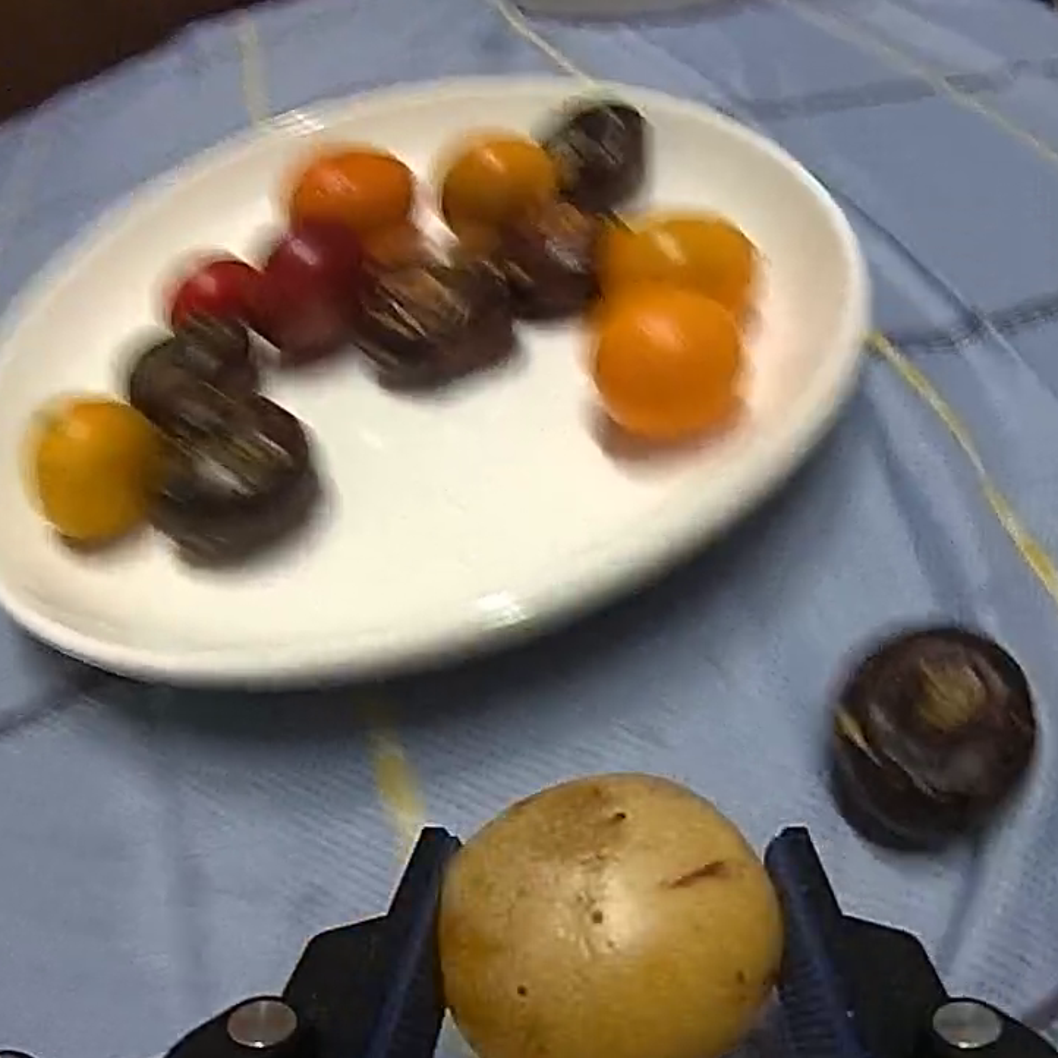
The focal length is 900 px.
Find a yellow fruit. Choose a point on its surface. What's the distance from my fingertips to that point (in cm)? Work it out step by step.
Where the fingertips would meet: at (609, 867), depth ≈ 13.1 cm
Yellow fruit: at (610, 935), depth ≈ 9.2 cm
Forward = object depth - fingertip depth = 9.2 - 13.1 = -3.9 cm
Right of the fingertips ≈ 0.0 cm
Down from the fingertips ≈ -0.3 cm
Distance = √(forward² + right² + down²) = √((-3.9)² + 0.0² + (-0.3)²) = 3.9 cm
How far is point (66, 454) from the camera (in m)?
0.18
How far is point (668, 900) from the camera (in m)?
0.09
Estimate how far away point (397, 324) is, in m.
0.22
